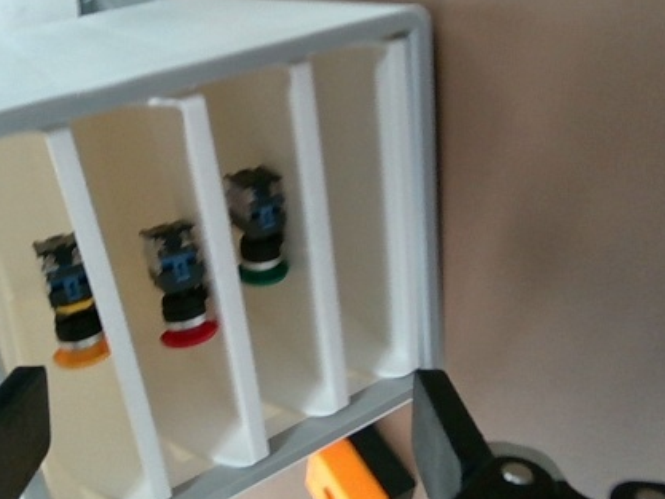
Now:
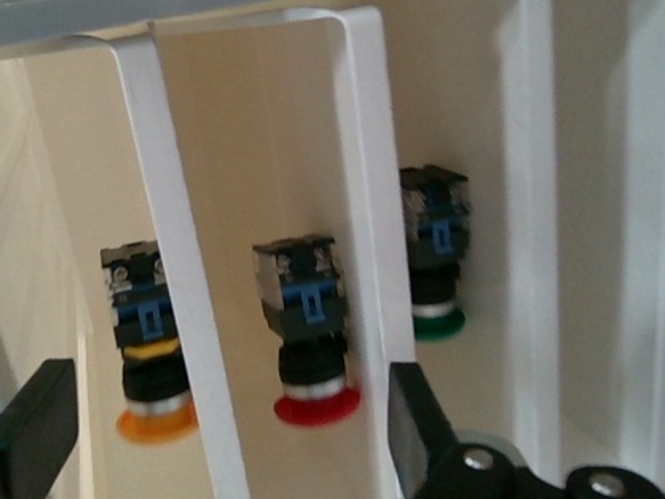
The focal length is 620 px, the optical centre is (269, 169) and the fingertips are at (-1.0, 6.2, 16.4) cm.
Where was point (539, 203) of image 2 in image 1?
[317, 198]
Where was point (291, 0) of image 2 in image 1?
[150, 95]
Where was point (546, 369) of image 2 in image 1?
[330, 297]
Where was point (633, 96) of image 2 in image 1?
[380, 123]
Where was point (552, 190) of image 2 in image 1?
[324, 190]
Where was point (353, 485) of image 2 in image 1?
[217, 383]
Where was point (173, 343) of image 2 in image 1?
[88, 301]
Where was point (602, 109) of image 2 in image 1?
[365, 129]
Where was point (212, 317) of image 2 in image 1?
[115, 285]
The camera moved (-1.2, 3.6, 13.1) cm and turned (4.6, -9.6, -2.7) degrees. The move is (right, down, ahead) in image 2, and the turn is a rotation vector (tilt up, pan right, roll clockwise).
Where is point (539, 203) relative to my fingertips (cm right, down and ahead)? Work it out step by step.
Same point in image 1: (317, 198)
Lens distortion: small
Without the rotation = (317, 198) rotated by (-4.6, 9.6, 2.7) degrees = (422, 255)
Parallax in x = 422 - 539 = -117 px
Pixels from centre = 422 - 269 = 153 px
Depth = (focal length · move right - pixels from centre · move ahead) / parallax = (620 · (-1.2) - 153 · 13.1) / (-117) = (-744 - 2004.3) / (-117) = -2748.3 / (-117) = 23.5 cm
Right of the camera = (x - centre x) · depth / focal length = (539 - 269) · 23.5 / 620 = 10.2 cm
Down from the camera = (y - centre y) · depth / focal length = (203 - 169) · 23.5 / 620 = 1.3 cm
From the fingertips = (right, down, depth) - fingertips = (10.2, 1.3, 23.5) - (-1.0, 6.2, 16.4) = (11.2, -4.9, 7.1) cm
Would the fingertips close on that exact spot? no
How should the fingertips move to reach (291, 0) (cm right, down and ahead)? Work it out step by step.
Same point in image 1: (150, 95)
Lens distortion: small
Without the rotation = (150, 95) rotated by (-4.6, 9.6, 2.7) degrees = (258, 143)
Parallax in y = 143 - 0 = 143 px
Pixels from centre = 143 - 169 = -26 px
Depth = (focal length · move down - pixels from centre · move ahead) / parallax = (620 · 3.6 - (-26) · 13.1) / 143 = (2232 - (-340.6)) / 143 = 2572.6 / 143 = 18.0 cm
Right of the camera = (x - centre x) · depth / focal length = (291 - 269) · 18.0 / 620 = 0.6 cm
Down from the camera = (y - centre y) · depth / focal length = (0 - 169) · 18.0 / 620 = -4.9 cm
From the fingertips = (right, down, depth) - fingertips = (0.6, -4.9, 18.0) - (-1.0, 6.2, 16.4) = (1.6, -11.1, 1.6) cm
Would the fingertips close on that exact spot? no
